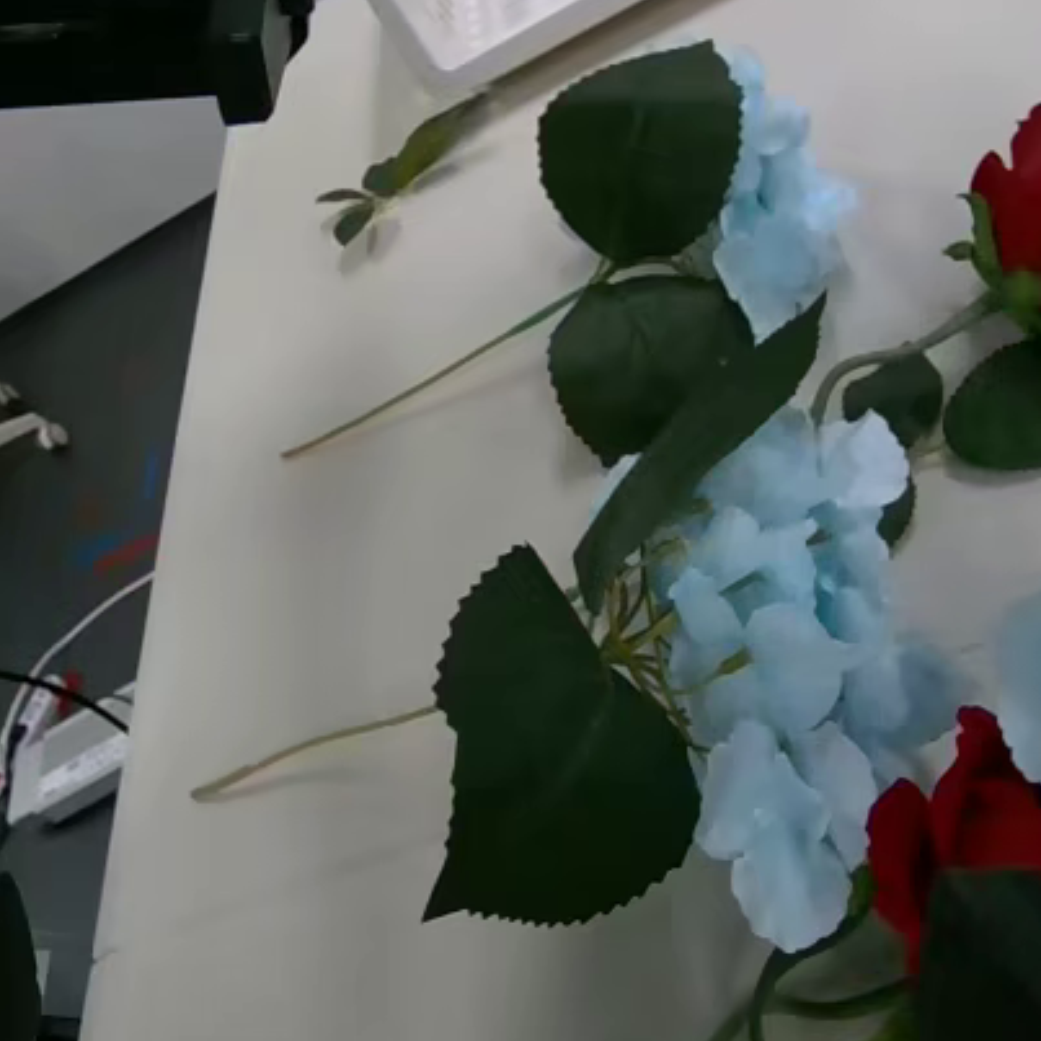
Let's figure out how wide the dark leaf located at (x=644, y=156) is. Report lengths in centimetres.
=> 8.6
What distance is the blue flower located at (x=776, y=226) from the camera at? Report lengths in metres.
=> 0.398
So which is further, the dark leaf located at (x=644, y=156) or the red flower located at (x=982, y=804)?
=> dark leaf
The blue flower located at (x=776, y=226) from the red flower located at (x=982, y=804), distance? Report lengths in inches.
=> 9.2
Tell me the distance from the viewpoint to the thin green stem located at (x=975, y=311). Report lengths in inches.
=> 14.6
